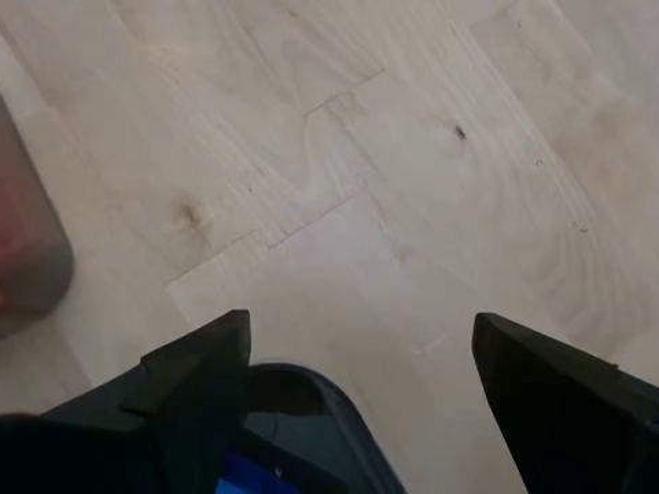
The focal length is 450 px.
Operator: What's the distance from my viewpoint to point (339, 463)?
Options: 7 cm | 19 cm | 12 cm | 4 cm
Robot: 19 cm
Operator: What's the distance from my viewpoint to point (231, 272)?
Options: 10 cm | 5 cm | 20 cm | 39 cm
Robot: 20 cm
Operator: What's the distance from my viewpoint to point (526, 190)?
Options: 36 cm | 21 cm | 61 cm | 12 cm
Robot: 21 cm
